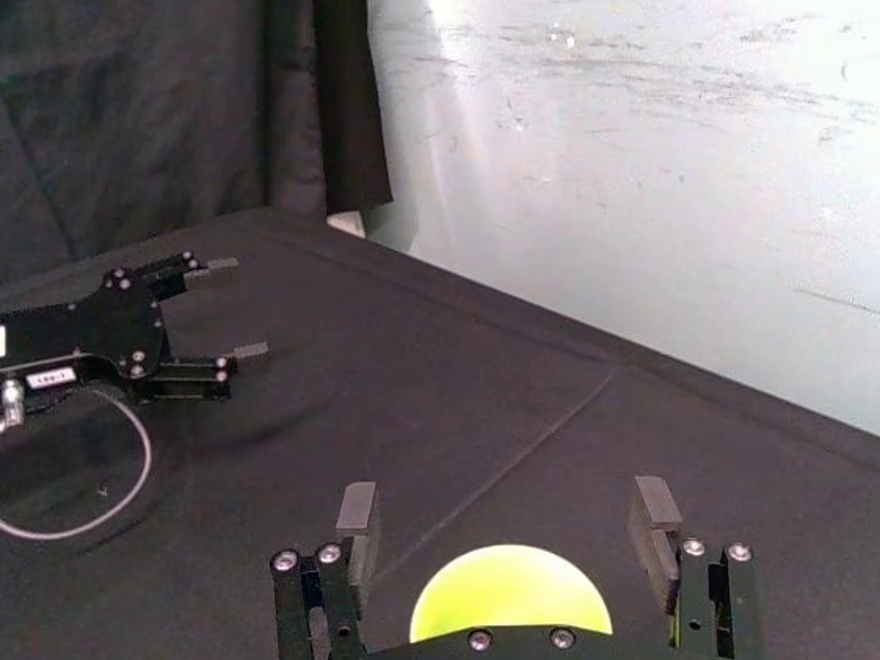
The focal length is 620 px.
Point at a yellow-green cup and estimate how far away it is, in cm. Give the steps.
Position in the image: (510, 593)
Endpoints: (420, 595), (594, 587)
Size in the image = sqrt((594 - 420)^2 + (595 - 587)^2) = 174 px
Actual size ≈ 5.8 cm
Distance = focal length * actual size / size in the image = 620 * 5.8 / 174 = 20.7 cm
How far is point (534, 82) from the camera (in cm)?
78.7
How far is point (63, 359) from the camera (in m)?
0.322
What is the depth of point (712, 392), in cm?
43.7
